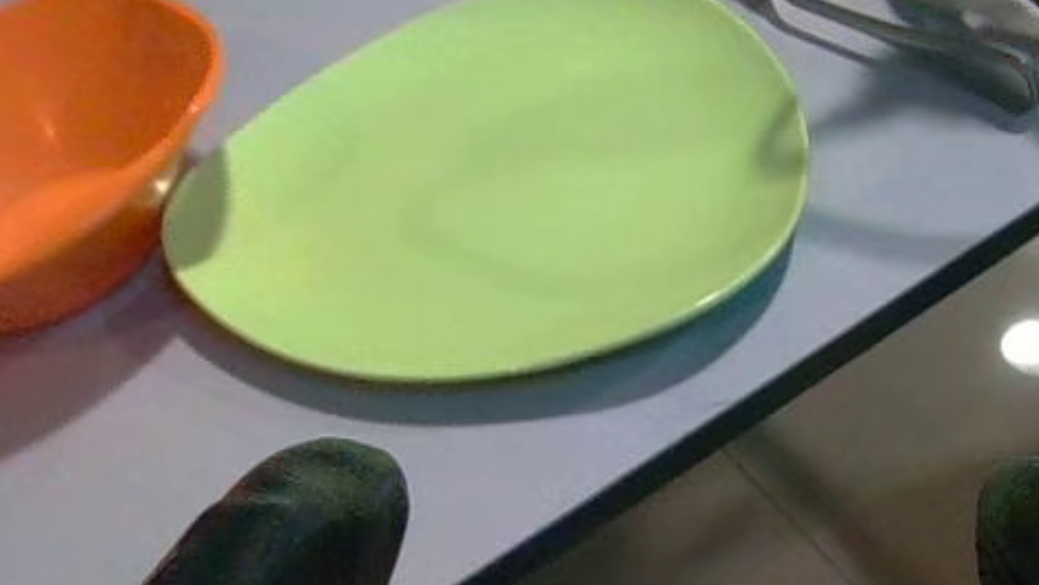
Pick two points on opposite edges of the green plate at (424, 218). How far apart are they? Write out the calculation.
True size ≈ 20.9 cm
Endpoints: (201, 303), (787, 80)
Size in the image = sqrt((787 - 201)^2 + (303 - 80)^2) = 627 px
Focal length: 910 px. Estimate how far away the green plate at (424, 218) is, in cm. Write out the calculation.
Distance = focal length * true size / size in the image = 910 * 20.9 / 627 = 30.3 cm
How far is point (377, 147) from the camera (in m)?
0.337
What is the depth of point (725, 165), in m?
0.296
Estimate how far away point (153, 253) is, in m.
0.317
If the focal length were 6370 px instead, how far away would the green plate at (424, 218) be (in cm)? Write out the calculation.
Distance = focal length * true size / size in the image = 6370 * 20.9 / 627 = 212.3 cm
